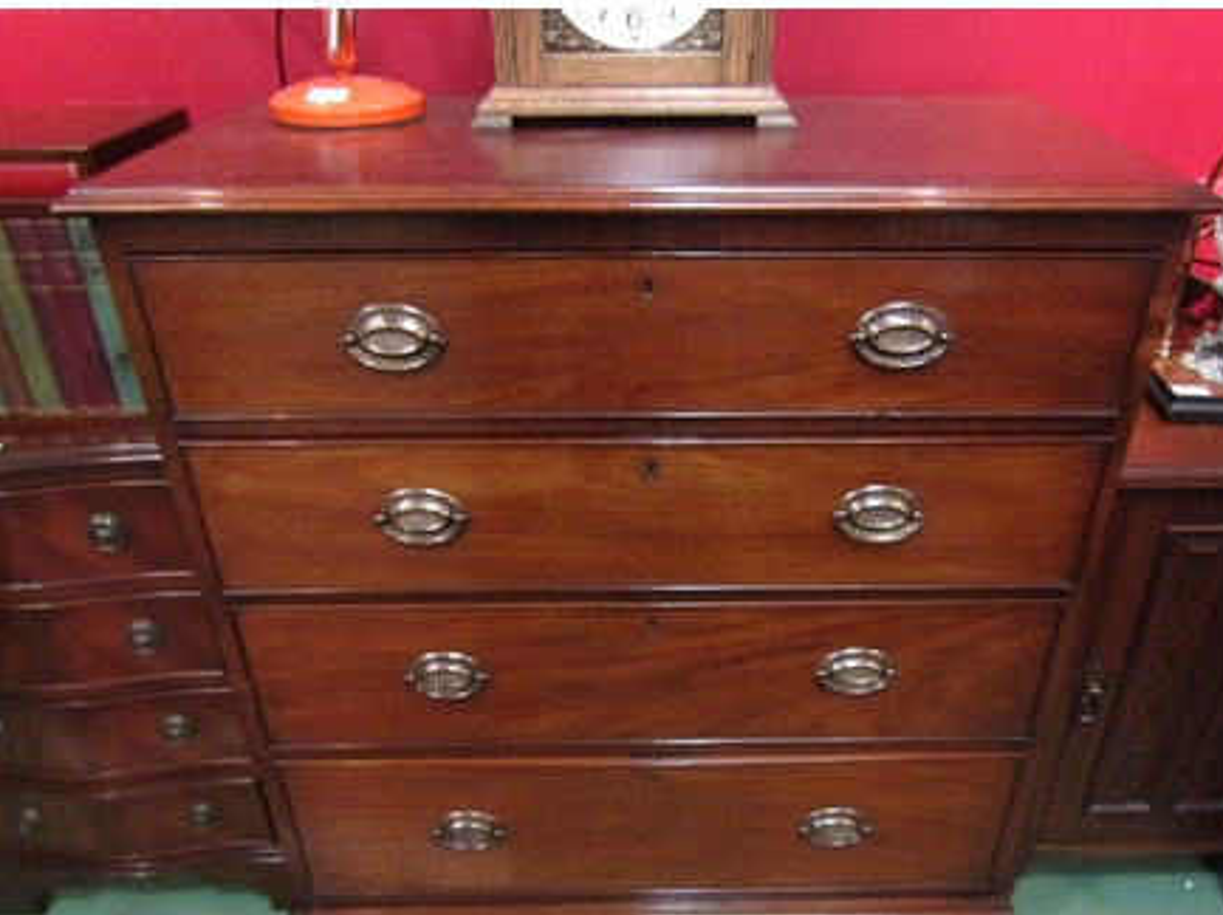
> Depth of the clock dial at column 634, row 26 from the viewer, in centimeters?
128.7cm
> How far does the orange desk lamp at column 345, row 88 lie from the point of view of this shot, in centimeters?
132.0cm
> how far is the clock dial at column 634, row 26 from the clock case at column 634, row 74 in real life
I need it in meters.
0.050m
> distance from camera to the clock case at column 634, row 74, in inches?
51.6in
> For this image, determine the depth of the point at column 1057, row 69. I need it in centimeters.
160.0cm
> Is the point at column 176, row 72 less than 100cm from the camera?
Nope
